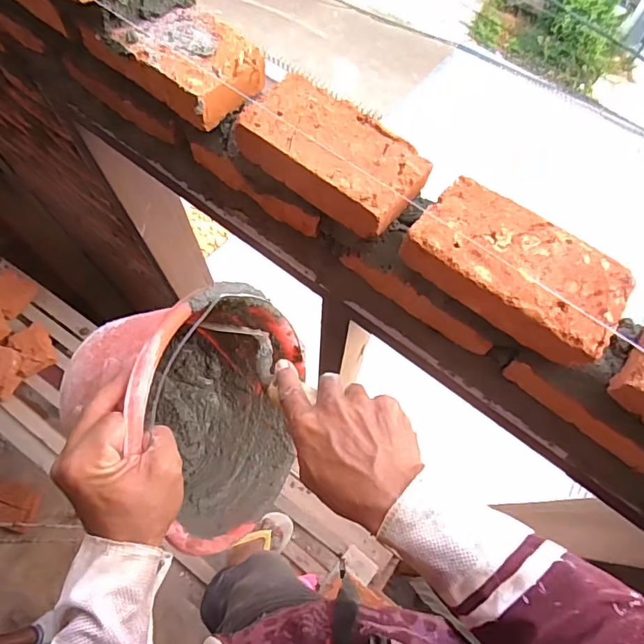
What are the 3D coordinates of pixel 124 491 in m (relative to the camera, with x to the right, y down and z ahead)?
(-0.131, 0.113, 0.326)

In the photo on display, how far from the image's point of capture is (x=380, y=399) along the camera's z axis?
14.48 inches

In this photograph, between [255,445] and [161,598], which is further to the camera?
[161,598]

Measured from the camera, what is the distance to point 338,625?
449 mm

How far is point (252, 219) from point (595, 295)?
0.405 metres

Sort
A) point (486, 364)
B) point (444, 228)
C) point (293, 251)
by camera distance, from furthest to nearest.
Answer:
point (293, 251), point (486, 364), point (444, 228)

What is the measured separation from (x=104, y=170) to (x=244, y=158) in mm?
496

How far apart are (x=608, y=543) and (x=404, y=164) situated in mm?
711

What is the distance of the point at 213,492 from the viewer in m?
0.533

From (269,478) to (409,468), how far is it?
0.257 meters

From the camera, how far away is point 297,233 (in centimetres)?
60.9

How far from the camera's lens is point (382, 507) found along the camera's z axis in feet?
1.061

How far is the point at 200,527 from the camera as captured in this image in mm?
487

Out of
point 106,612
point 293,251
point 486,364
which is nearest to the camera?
point 106,612

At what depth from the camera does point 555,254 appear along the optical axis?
1.500 ft

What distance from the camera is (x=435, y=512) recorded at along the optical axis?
31.6cm

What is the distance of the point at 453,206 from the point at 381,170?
3.19 inches

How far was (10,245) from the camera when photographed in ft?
6.805

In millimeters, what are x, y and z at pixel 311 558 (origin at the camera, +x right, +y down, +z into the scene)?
(-29, 631, 1309)

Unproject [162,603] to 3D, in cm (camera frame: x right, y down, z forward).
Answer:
(-41.7, 73.4, 127.7)

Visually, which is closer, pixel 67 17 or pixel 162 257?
pixel 67 17

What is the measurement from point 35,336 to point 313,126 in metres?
1.346

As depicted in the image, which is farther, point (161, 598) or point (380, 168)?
point (161, 598)
